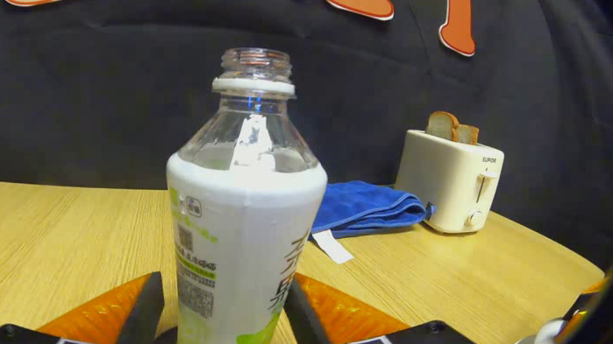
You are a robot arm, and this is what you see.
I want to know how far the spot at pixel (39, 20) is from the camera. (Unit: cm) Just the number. 22.9
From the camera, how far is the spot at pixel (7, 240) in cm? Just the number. 17.7
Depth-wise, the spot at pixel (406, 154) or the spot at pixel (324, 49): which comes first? spot at pixel (324, 49)
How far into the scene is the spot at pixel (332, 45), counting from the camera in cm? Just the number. 44.9
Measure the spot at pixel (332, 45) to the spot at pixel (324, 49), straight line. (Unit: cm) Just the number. 2.0
